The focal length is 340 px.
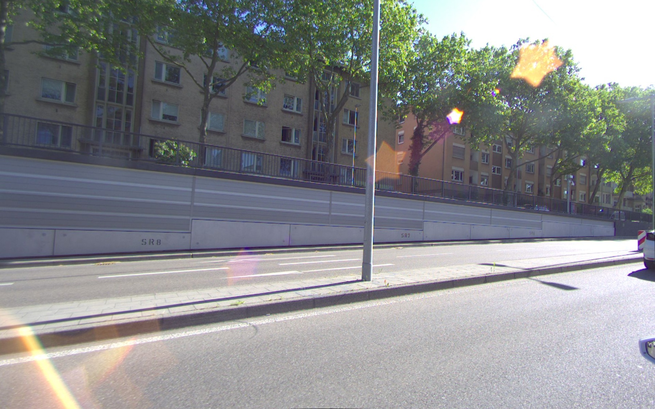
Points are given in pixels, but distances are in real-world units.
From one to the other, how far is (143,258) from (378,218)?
1054 cm

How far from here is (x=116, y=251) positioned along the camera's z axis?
37.5ft

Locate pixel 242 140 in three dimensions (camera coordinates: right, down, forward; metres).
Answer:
(-7.16, -5.20, 27.54)

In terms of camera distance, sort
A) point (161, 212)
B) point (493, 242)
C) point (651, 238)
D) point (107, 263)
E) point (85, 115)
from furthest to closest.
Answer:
1. point (85, 115)
2. point (493, 242)
3. point (161, 212)
4. point (107, 263)
5. point (651, 238)

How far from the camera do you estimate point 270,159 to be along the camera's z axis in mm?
28762

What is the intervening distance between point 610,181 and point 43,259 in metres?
78.5

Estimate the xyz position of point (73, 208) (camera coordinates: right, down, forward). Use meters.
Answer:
(-8.26, 0.03, 10.82)

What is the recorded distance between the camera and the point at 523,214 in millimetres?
23818

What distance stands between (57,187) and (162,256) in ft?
12.3

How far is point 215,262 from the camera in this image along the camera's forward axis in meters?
10.0

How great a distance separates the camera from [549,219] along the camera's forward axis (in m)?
25.4

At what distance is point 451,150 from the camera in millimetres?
40260

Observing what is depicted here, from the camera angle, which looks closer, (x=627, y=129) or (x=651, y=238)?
(x=651, y=238)

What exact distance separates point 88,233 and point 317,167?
21473mm

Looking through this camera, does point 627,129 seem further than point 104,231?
Yes

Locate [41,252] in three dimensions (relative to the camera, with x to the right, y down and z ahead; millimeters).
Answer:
(-8922, 1359, 10369)

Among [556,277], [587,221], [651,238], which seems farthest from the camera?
[587,221]

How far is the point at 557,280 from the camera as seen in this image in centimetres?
710

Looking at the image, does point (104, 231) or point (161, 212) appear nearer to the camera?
point (104, 231)

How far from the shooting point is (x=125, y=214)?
1154cm

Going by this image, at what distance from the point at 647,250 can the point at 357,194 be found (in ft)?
34.5

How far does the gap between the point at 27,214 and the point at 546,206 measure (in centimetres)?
3019

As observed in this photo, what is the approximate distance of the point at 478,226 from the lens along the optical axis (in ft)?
69.3
